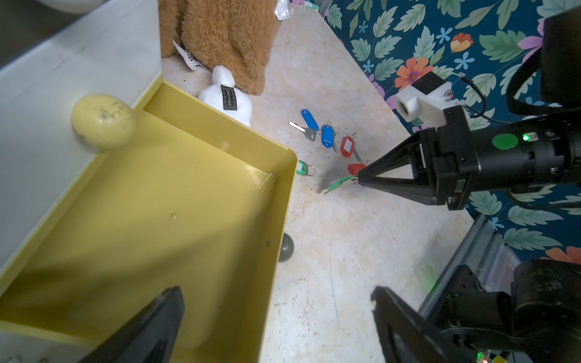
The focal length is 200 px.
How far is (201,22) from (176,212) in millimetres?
224

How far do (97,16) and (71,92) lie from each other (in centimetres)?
3.7

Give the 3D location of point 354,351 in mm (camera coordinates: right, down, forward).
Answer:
(83, 178, 227)

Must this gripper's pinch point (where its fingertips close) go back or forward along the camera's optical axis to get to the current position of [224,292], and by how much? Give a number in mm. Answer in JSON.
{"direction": "forward", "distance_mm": 100}

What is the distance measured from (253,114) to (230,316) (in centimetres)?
25.7

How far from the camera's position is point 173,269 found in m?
0.186

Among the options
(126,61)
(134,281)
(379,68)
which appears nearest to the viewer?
(126,61)

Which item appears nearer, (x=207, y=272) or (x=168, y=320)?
(x=168, y=320)

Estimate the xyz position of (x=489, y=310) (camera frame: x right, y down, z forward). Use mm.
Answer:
(269, 153, 260)

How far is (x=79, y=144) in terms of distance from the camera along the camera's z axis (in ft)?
0.385

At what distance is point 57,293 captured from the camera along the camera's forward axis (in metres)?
0.148

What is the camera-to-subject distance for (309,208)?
287 millimetres

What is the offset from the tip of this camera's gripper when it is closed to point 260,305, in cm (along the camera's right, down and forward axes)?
(-1.7, 4.5, 7.2)

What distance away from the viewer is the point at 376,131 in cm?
46.4

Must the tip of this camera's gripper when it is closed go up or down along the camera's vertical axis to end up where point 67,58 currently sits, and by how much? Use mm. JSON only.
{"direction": "up", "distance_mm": 104}

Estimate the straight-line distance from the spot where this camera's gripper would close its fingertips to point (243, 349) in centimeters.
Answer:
10.5

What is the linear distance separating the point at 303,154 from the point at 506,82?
47.8 cm

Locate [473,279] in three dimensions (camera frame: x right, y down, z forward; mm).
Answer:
(344, 161, 361)

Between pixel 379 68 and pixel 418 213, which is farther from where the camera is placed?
pixel 379 68

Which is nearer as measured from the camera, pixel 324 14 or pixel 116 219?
pixel 116 219

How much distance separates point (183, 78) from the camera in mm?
292

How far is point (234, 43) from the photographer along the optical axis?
274mm

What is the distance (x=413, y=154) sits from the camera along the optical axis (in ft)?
0.697

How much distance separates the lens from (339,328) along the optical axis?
0.231 m

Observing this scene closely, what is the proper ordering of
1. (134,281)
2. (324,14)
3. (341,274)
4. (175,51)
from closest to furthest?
(134,281) → (341,274) → (175,51) → (324,14)

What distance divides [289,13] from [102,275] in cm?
33.6

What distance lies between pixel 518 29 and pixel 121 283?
0.734 m
